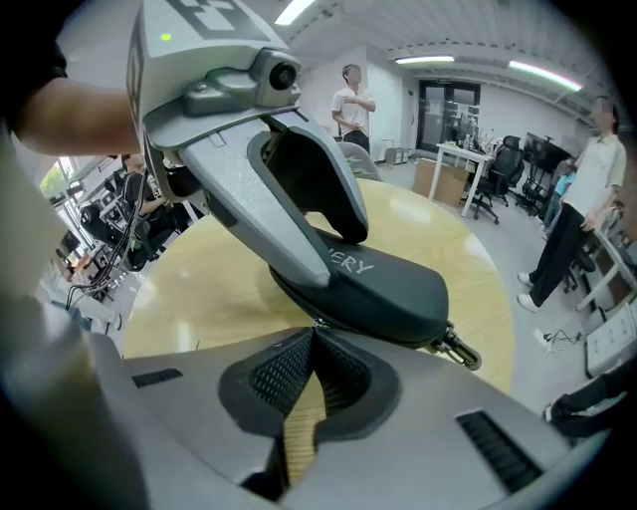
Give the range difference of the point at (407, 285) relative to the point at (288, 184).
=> Depth difference is -4.3 cm.
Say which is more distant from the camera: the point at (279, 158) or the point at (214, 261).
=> I'd go with the point at (214, 261).
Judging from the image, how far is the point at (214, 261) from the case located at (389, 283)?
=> Approximately 24.5 cm.
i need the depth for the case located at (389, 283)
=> About 10.3 cm.
